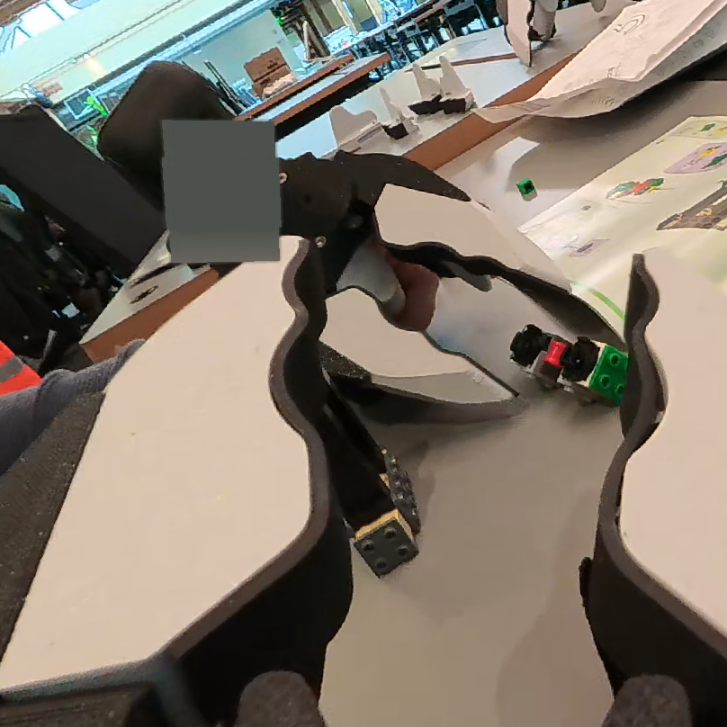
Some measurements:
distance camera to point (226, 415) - 0.09 m.
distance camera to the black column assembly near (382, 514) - 0.25 m.
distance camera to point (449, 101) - 0.74 m.
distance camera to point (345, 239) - 0.31 m.
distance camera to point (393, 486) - 0.26 m.
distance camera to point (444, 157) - 0.71 m.
